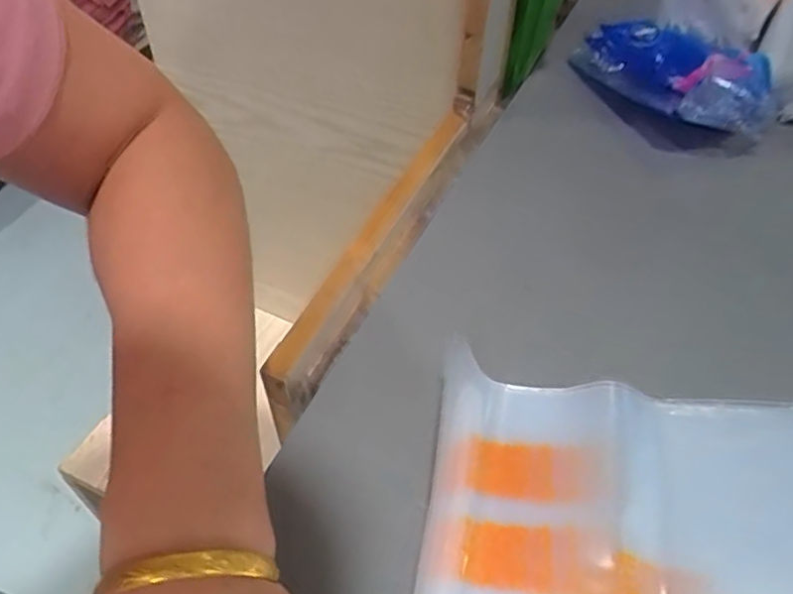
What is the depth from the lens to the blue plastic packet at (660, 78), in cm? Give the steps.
Opposite edges: (582, 42), (776, 107)
Physical size parallel to the image plane ~ 14.4 cm
Size in pixels = sqrt((776 - 582)**2 + (107 - 42)**2) = 205 px
Focal length ~ 650 px
Distance = focal length * physical size / size in pixels = 650 * 14.4 / 205 = 45.7 cm
